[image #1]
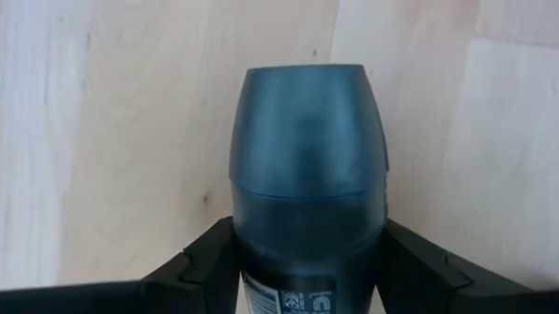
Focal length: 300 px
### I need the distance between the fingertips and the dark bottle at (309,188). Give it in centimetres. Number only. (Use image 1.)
4.2

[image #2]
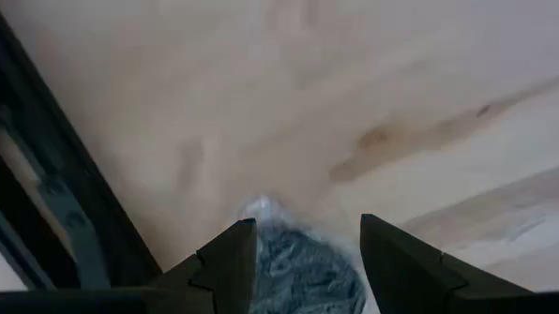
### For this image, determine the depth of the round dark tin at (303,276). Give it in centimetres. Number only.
19.5

